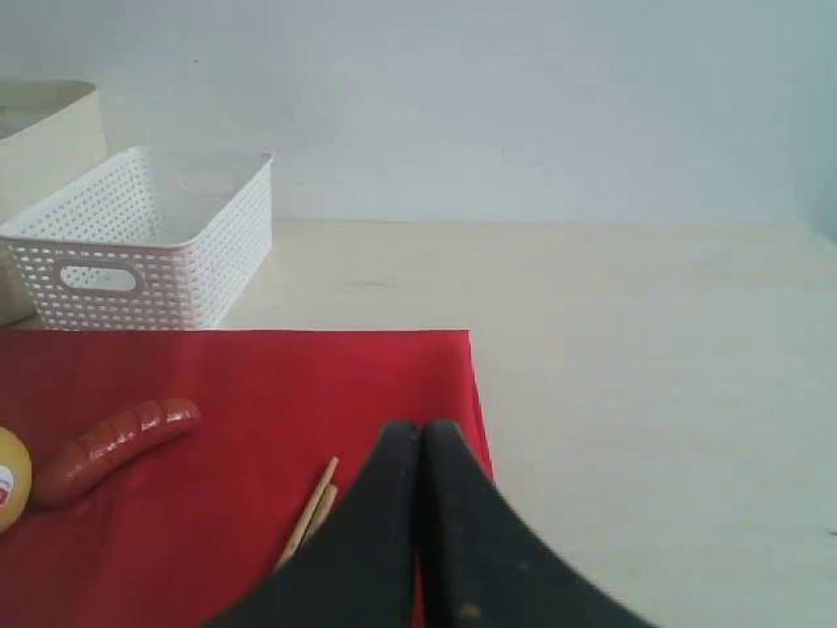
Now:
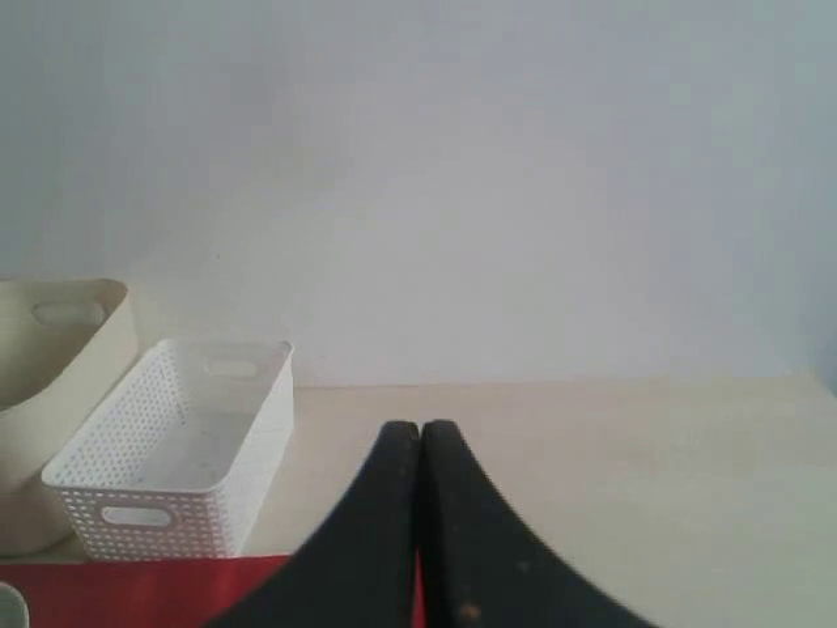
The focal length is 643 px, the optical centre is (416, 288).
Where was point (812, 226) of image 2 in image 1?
[823, 54]
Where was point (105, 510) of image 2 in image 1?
[64, 272]
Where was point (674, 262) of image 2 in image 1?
[678, 89]
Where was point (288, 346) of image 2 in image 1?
[268, 156]
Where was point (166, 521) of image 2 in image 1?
[131, 285]
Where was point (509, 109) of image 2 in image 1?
out of view
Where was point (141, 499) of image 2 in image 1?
[104, 255]
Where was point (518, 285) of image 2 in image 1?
[514, 110]
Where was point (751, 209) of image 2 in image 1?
[762, 30]
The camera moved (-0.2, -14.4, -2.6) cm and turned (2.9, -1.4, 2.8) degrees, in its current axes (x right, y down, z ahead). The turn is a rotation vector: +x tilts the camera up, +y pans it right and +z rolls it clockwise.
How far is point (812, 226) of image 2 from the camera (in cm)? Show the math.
Same point in image 1: (823, 54)
Lens distortion: small
Without the rotation = (823, 54) rotated by (-2.9, 1.4, -2.8) degrees = (827, 67)
Parallax in y = 67 - 226 = -159 px
Pixels from centre = 67 - 288 = -221 px
Depth = (focal length * move down - pixels from centre * move ahead) / parallax = (643 * (-14.4) - (-221) * (-2.6)) / (-159) = (-9259.2 - 574.6) / (-159) = -9833.8 / (-159) = 61.8 cm
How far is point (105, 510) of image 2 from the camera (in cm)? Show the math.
Same point in image 1: (64, 272)
Lens distortion: small
Without the rotation = (64, 272) rotated by (-2.9, 1.4, -2.8) degrees = (84, 321)
Parallax in y = 321 - 510 = -189 px
Pixels from centre = 321 - 288 = 33 px
Depth = (focal length * move down - pixels from centre * move ahead) / parallax = (643 * (-14.4) - 33 * (-2.6)) / (-189) = (-9259.2 - (-85.8)) / (-189) = -9173.4 / (-189) = 48.5 cm
